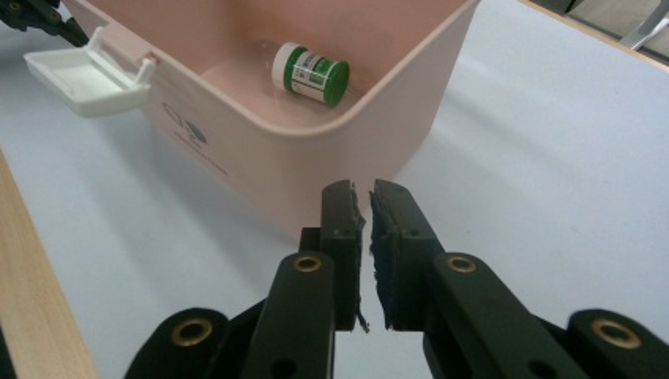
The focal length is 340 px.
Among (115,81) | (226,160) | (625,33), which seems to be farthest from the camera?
(625,33)

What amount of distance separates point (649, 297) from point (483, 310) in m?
0.242

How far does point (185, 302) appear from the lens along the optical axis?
221 millimetres

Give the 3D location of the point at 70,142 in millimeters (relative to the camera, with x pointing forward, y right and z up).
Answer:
(289, -224, 39)

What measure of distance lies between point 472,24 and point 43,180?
42.6cm

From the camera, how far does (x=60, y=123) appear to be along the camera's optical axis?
0.984 ft

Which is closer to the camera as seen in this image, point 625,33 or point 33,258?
point 33,258

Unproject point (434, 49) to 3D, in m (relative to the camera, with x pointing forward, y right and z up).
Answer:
(0.166, 0.049, 0.068)

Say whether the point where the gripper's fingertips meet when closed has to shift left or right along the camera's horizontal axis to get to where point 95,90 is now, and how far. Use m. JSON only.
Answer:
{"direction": "left", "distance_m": 0.109}

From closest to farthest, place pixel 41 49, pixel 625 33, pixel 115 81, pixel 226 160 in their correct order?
pixel 115 81
pixel 226 160
pixel 41 49
pixel 625 33

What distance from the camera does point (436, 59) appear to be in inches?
6.97

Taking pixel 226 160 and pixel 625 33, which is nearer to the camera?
pixel 226 160

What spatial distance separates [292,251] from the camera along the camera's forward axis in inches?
9.30

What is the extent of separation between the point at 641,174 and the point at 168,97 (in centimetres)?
34.1

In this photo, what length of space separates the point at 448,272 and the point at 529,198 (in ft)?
0.737

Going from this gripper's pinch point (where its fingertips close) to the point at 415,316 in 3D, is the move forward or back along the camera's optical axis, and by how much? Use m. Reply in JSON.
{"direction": "back", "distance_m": 0.033}

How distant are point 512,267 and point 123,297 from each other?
25.7 centimetres

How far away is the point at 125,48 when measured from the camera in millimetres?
152

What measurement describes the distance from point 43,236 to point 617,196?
423 mm

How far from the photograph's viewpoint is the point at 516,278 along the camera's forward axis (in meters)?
0.224

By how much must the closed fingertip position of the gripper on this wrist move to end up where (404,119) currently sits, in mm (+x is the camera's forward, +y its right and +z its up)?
(82, 31, 46)

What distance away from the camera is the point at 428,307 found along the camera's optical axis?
0.077 metres

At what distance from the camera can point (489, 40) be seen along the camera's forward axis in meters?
0.351

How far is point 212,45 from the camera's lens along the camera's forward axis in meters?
0.320

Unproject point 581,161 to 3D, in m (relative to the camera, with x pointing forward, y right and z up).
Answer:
(0.271, 0.197, 0.022)

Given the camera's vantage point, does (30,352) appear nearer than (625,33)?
Yes

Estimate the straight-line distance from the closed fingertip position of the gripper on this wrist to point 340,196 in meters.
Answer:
0.019
